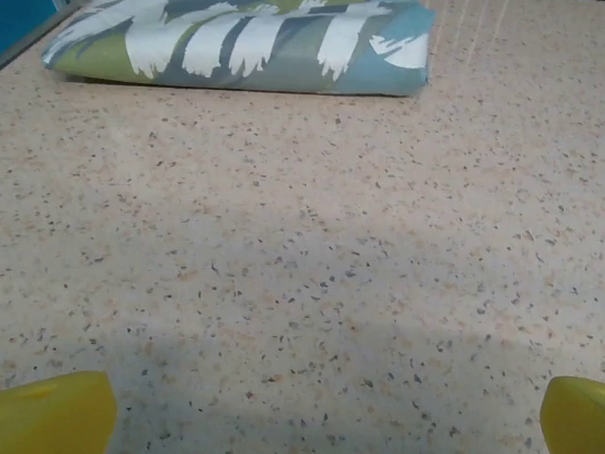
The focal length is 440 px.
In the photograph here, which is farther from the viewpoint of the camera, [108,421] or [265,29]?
[265,29]

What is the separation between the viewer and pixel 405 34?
0.250 meters

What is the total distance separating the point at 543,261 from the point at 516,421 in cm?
7.6

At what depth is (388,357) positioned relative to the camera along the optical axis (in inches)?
6.04

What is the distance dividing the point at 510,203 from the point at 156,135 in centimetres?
18.8

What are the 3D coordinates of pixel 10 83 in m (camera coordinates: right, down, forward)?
(-0.182, -0.089, 0.279)

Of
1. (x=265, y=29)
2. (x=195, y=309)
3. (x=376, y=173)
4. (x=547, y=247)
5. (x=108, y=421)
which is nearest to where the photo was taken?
(x=108, y=421)

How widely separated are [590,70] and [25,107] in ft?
1.225

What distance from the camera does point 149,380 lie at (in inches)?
5.83

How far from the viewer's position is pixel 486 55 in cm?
31.7

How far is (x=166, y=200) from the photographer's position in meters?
0.208

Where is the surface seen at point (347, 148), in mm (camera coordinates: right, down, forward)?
(24, -42, 237)

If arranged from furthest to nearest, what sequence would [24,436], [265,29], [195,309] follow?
[265,29]
[195,309]
[24,436]

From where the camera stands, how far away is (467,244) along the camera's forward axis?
0.624 ft

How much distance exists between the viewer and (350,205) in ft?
0.678

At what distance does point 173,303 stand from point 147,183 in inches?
2.92

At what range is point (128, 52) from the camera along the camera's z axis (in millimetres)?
257

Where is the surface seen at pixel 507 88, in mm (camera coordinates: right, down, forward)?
(136, -92, 284)

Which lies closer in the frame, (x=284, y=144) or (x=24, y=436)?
(x=24, y=436)

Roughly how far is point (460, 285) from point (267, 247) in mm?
82

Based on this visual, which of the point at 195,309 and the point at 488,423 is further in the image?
the point at 195,309

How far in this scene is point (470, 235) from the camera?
0.637ft

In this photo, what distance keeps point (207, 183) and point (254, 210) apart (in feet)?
0.101
